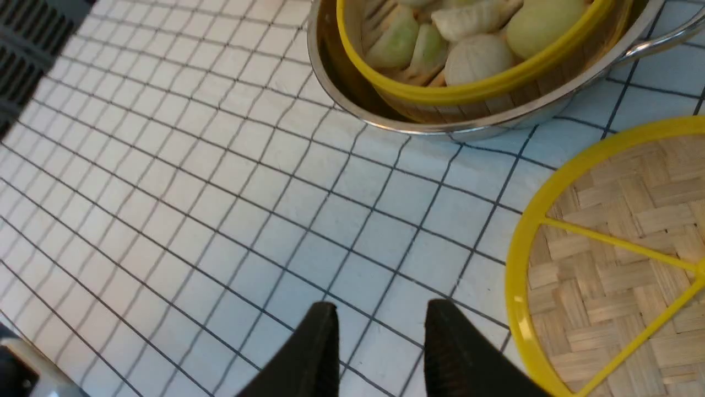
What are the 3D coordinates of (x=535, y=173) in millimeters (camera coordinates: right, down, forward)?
(128, -25, 373)

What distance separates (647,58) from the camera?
0.37 m

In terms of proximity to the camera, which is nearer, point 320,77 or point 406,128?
point 406,128

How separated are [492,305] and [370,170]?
0.16m

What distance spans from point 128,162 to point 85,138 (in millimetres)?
116

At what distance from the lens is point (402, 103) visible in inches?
15.26

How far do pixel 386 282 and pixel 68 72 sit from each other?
0.66 meters

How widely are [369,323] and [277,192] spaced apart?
166 millimetres

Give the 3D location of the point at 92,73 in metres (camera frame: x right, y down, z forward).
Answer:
(-0.396, -0.196, 0.733)

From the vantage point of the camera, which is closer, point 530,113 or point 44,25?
point 530,113

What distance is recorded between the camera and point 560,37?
32.7cm

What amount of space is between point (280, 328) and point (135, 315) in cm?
18.1

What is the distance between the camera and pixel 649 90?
36.0cm

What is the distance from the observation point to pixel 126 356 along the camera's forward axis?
1.613 ft

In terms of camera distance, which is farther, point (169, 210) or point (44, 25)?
point (44, 25)

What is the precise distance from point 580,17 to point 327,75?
0.623 ft

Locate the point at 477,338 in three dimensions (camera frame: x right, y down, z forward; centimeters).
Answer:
(2.2, 2.5, 9.4)

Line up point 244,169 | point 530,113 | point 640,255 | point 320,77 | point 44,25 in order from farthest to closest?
point 44,25 → point 244,169 → point 320,77 → point 530,113 → point 640,255

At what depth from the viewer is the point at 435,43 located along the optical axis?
0.41m

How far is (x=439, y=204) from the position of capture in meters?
0.40

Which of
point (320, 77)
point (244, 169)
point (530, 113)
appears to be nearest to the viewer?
point (530, 113)

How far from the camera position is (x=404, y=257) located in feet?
1.29

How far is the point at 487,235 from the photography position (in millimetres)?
372
